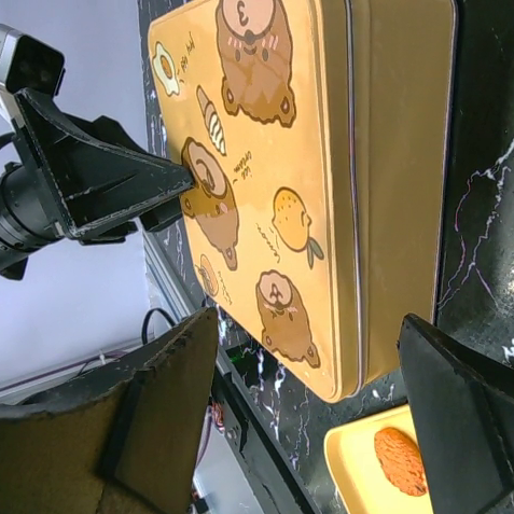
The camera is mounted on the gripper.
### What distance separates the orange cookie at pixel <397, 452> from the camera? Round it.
0.25 m

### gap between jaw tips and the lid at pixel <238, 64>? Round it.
0.11 m

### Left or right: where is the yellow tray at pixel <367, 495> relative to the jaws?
right

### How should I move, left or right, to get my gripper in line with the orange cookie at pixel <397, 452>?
right

